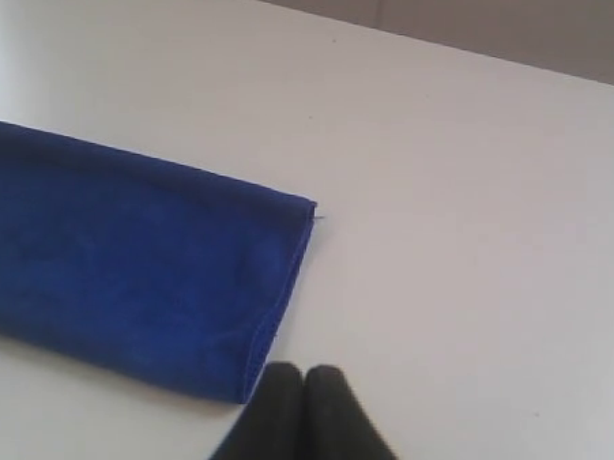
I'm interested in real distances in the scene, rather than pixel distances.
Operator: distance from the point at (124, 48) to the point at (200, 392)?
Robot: 15.3in
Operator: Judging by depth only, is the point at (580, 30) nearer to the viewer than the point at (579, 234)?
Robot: no
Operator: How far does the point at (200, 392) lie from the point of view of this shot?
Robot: 15.4in
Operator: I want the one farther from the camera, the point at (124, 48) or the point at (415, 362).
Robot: the point at (124, 48)
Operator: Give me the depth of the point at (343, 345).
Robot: 16.6in
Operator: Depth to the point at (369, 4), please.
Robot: 28.9in
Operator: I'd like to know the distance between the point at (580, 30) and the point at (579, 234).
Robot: 11.1in
